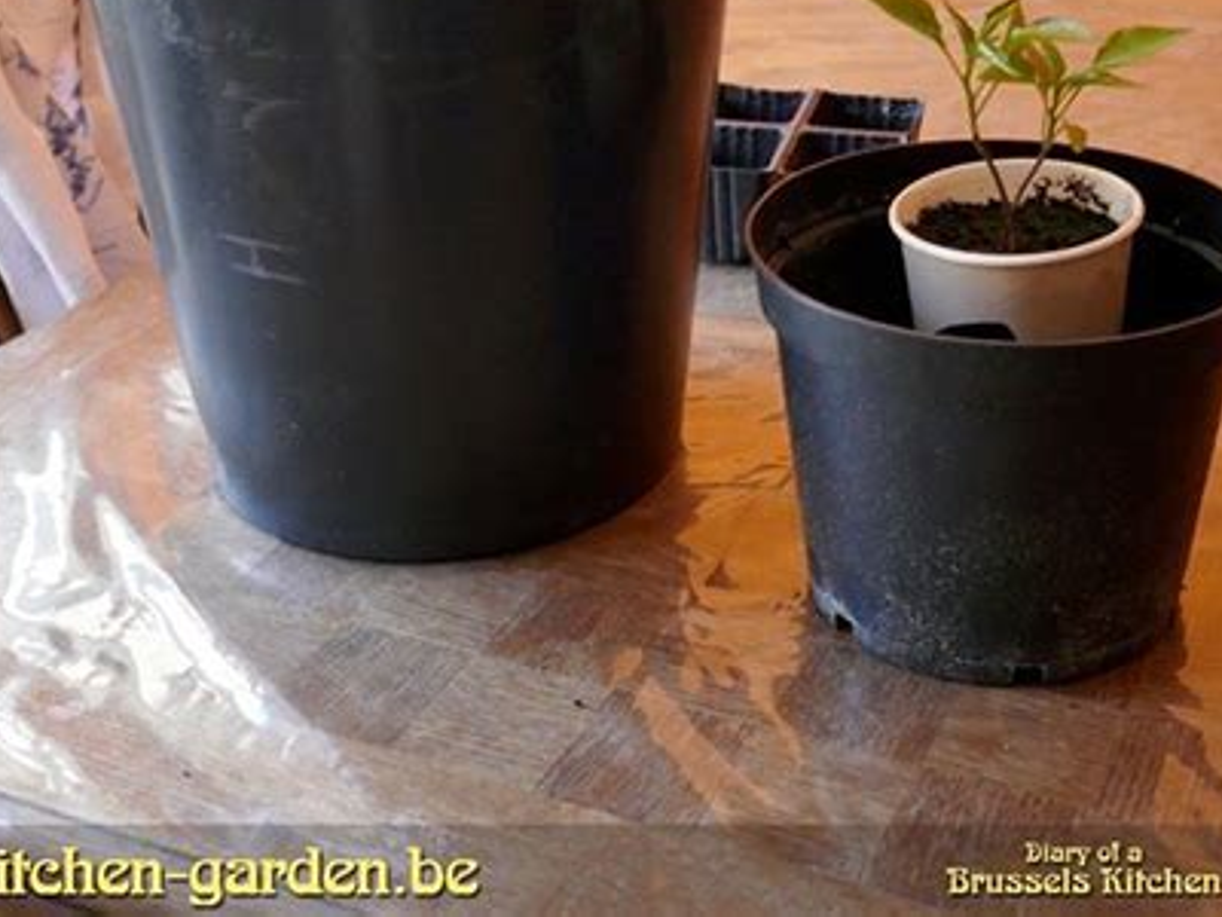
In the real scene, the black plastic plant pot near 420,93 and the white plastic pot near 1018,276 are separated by 22.1 cm, point to point.
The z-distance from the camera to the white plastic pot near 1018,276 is 101.0 cm.
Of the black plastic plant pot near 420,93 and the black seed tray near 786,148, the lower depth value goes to the black plastic plant pot.
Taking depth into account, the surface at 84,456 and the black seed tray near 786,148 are 35.1 cm apart.
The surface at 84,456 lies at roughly 119.5 cm from the camera.
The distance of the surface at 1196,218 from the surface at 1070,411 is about 14.1 cm.
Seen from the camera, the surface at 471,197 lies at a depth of 103.3 cm.
